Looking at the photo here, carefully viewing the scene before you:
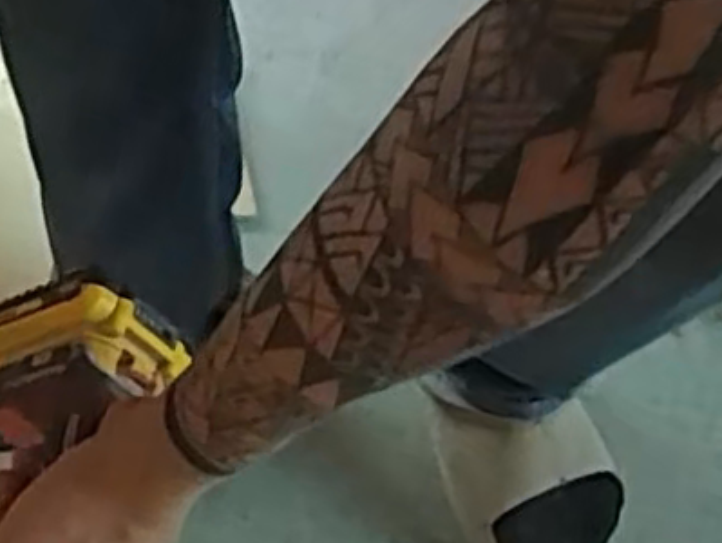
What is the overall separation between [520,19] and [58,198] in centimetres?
45.1

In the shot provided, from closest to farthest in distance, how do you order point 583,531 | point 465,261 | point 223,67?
1. point 465,261
2. point 223,67
3. point 583,531

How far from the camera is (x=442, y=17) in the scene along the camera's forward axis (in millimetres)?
1300

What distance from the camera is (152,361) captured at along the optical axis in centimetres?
56.9

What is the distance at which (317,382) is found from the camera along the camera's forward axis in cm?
42.9

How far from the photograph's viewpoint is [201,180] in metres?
0.75

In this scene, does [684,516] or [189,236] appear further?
[684,516]

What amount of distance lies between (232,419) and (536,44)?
181mm

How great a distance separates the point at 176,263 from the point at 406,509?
0.968 ft

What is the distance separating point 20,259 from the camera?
1.04 meters

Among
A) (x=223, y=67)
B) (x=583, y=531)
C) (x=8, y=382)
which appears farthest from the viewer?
(x=583, y=531)

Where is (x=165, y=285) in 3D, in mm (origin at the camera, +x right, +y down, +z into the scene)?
(-129, 9, 766)

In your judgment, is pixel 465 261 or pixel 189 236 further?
pixel 189 236

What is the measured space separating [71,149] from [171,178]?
0.218ft

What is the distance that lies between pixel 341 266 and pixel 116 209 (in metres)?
0.35

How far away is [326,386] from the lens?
429 millimetres

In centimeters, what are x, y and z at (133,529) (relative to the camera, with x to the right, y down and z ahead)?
(-9.4, 10.7, 47.8)

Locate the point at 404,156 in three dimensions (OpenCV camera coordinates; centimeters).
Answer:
(1.4, -3.8, 39.1)

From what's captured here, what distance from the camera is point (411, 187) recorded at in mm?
386

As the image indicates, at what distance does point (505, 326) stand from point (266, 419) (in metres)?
0.11

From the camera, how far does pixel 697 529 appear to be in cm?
98.8

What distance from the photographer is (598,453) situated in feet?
3.12
